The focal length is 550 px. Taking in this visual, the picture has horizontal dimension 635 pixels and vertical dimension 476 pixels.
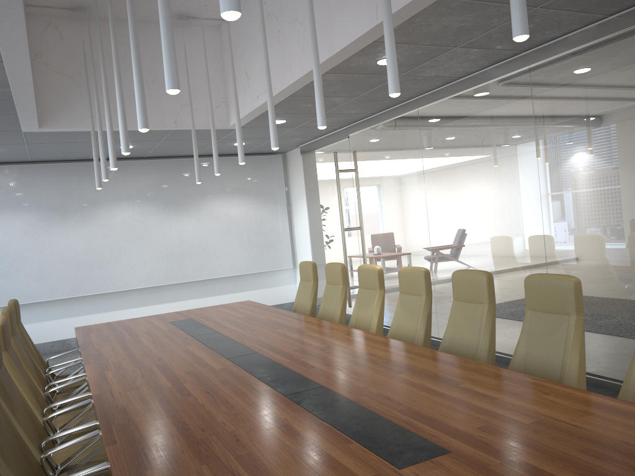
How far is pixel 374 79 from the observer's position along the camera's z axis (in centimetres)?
638

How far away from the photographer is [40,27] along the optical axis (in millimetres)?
7270

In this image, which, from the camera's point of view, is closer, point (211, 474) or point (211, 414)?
point (211, 474)

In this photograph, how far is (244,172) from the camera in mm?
11574

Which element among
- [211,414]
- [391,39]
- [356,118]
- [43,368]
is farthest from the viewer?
[356,118]

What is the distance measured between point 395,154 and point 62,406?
5.53m

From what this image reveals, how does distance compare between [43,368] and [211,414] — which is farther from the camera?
[43,368]

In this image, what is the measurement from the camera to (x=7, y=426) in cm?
313

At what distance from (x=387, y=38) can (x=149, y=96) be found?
5427 mm

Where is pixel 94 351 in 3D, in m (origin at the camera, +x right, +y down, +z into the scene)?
(-2.11, 1.08, 5.21)

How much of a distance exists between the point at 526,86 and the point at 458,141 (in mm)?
1226

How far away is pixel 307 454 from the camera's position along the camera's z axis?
2.42 m

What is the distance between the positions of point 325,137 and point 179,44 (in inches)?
126

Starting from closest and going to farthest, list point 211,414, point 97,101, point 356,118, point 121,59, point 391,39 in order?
point 211,414
point 391,39
point 97,101
point 121,59
point 356,118

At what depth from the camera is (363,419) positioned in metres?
2.78

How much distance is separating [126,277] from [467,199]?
672cm

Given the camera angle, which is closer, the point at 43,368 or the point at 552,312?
the point at 552,312

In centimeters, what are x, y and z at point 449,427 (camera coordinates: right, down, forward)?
(62, 89, 257)

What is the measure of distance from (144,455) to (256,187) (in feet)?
30.7

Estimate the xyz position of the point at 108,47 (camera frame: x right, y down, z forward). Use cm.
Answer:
(-290, -264, 763)

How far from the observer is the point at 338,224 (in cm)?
1013

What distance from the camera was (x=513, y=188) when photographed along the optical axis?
6252 millimetres

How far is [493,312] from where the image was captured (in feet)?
14.0
